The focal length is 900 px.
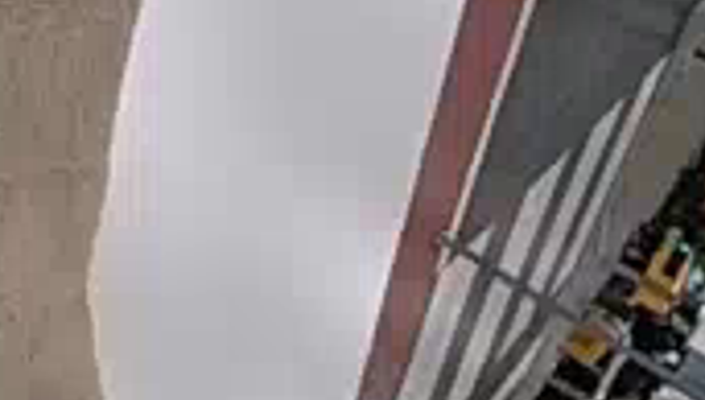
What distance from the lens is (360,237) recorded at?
67.4cm

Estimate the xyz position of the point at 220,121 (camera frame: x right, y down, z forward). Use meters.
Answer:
(-0.062, -0.037, 0.435)

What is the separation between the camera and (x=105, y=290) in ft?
1.404

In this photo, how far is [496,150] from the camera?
4067 mm

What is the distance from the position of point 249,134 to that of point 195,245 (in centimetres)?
6.6

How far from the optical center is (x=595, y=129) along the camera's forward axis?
5.450 meters

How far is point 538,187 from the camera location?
4.966m

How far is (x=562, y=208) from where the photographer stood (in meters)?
5.851

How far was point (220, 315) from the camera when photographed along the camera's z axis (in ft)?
1.782

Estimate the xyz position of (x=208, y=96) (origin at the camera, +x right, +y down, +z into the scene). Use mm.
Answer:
(-65, -47, 417)

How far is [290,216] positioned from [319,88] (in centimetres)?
9.3

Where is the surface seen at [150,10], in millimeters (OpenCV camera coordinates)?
(-77, -74, 356)

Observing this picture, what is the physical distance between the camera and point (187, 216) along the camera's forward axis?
0.457m

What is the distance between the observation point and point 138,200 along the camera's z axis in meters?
0.413

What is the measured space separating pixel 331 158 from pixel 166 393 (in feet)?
0.561
